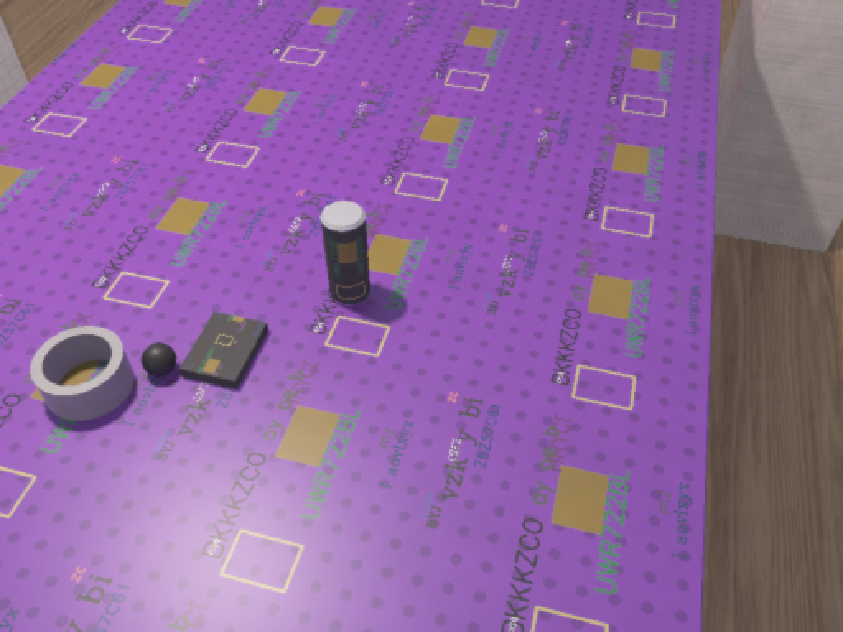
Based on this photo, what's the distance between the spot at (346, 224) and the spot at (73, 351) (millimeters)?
355mm
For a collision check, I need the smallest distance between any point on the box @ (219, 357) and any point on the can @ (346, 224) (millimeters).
91mm
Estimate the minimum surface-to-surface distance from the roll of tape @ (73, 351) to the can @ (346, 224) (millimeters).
255mm
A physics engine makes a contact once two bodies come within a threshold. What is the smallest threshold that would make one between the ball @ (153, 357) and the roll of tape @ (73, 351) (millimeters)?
13mm
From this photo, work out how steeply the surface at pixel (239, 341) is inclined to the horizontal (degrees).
0 deg
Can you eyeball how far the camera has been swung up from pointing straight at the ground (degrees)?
42 deg
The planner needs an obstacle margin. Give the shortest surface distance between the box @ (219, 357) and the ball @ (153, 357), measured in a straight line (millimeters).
7mm
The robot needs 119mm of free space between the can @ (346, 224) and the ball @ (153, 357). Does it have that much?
Yes
